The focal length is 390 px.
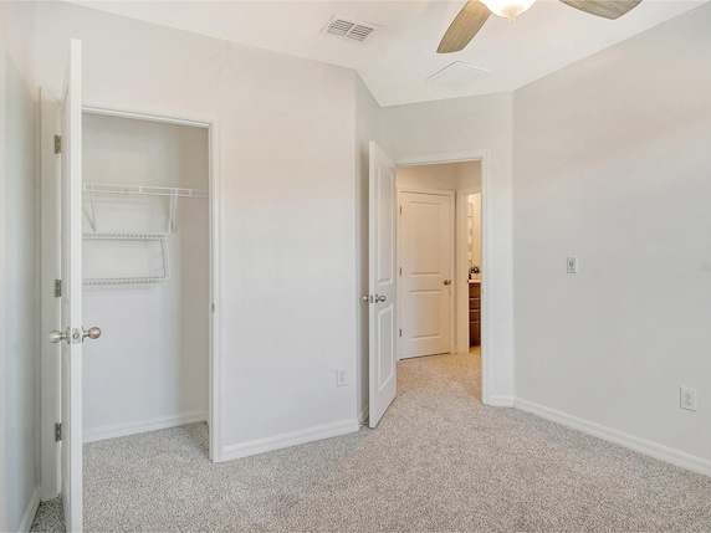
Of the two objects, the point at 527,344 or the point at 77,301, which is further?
the point at 527,344

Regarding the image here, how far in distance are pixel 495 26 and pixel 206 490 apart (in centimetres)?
293

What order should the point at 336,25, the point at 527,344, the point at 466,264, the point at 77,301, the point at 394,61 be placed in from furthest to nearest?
the point at 466,264 → the point at 527,344 → the point at 394,61 → the point at 336,25 → the point at 77,301

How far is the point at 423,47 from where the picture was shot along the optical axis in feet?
8.00

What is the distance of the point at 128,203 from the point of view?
2606 mm

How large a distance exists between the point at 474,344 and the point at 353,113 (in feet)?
11.9

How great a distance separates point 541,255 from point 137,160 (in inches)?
115

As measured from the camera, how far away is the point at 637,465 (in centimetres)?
225

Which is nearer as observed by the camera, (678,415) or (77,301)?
(77,301)

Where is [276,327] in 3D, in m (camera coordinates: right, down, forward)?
(-0.49, 0.38, 2.43)

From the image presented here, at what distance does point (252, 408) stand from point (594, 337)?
2.25m

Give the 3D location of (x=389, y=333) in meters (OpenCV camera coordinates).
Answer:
(0.27, 0.53, 3.13)

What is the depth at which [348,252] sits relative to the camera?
105 inches

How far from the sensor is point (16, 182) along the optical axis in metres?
1.57

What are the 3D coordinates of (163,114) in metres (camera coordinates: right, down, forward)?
(-1.04, -0.82, 2.11)

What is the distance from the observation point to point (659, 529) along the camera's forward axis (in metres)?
1.72

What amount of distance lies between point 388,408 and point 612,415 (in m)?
1.48

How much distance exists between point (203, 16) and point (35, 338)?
1822mm

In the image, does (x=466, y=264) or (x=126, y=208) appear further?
(x=466, y=264)

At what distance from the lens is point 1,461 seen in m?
1.39

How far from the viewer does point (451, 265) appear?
485 centimetres

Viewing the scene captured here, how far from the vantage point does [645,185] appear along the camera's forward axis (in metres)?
2.37

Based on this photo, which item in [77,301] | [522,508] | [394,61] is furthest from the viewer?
[394,61]
